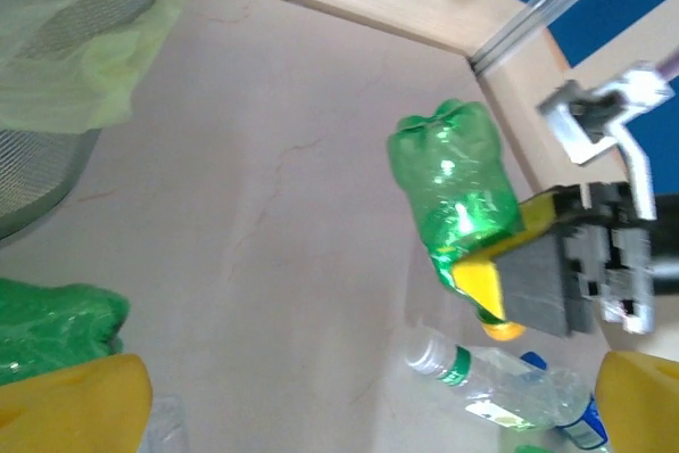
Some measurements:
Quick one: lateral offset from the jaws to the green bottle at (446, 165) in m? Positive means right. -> 0.04
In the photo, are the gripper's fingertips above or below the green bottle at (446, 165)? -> below
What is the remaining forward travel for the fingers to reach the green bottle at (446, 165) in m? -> 0.16
